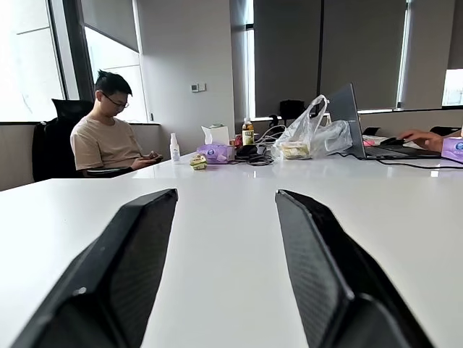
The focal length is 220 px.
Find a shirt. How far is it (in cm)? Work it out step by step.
Pixel: (98, 144)
Opposite edges: (71, 143), (135, 139)
Size in the image = sqrt((135 - 71)^2 + (143 - 139)^2) = 64 px
Physical size: about 40.4 cm
Depth = focal length * physical size / size in the image = 220 * 40.4 / 64 = 138.9 cm
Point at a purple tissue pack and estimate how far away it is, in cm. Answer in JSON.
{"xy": [452, 148], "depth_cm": 58.9}
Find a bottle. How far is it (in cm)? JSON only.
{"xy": [248, 128], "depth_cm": 107.6}
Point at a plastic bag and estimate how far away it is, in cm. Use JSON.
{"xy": [306, 139], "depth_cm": 79.6}
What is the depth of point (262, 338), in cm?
12.8
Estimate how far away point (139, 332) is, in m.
0.065
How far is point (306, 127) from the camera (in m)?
0.779
